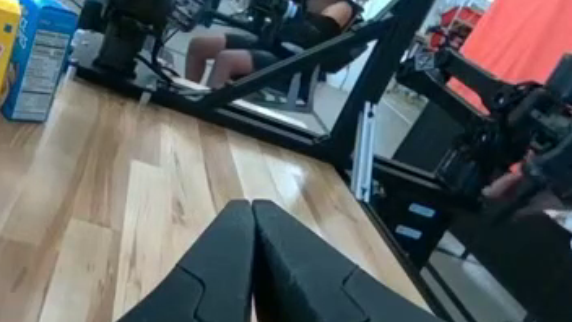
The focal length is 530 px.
Point 135,192 has a depth from the camera of 19 in.
The distance of point 7,87 from point 135,192 is about 7 in.
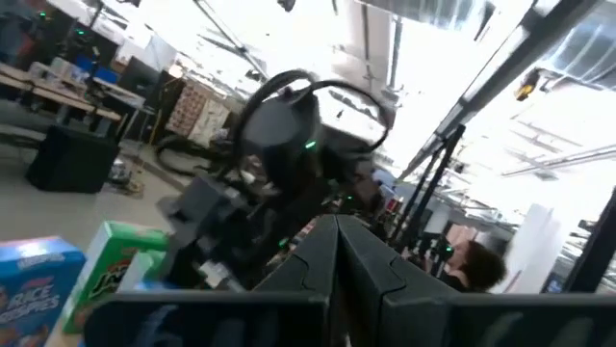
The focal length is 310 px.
Point 488,172 has a depth from the camera of 185 in.
The distance of point 184,41 from point 585,34 is about 182 in.
